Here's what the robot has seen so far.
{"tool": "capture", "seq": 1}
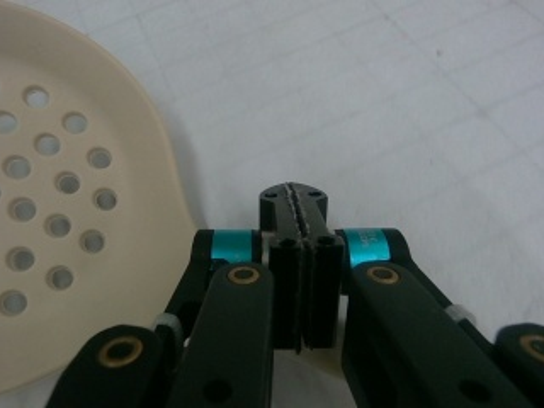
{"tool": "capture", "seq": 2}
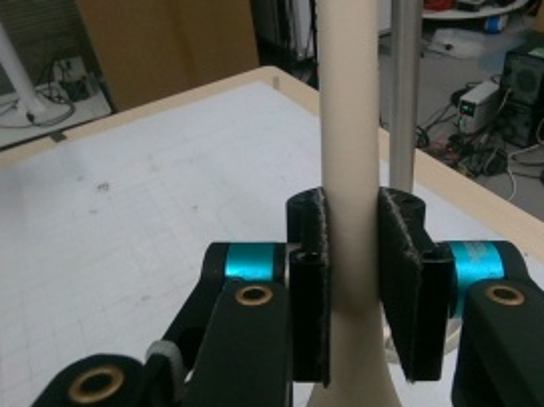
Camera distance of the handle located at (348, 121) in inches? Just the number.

3.7

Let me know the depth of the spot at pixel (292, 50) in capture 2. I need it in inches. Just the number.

79.4

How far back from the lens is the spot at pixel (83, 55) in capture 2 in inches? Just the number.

100.2

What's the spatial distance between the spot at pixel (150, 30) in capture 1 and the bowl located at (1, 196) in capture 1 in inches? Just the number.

3.8

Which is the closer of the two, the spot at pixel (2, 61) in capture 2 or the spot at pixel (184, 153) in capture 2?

spot at pixel (184, 153) in capture 2

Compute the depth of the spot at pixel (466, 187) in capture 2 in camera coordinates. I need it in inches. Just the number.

20.1

